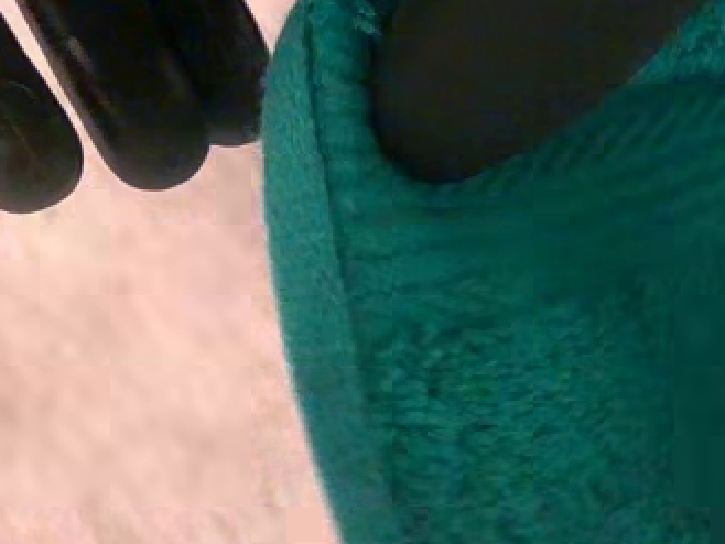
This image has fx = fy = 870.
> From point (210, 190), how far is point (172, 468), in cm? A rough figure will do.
22 centimeters
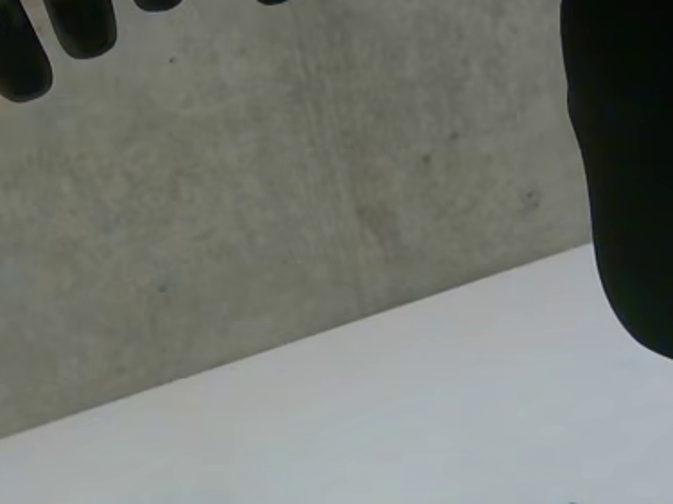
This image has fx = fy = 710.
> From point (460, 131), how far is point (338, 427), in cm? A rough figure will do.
36 centimeters
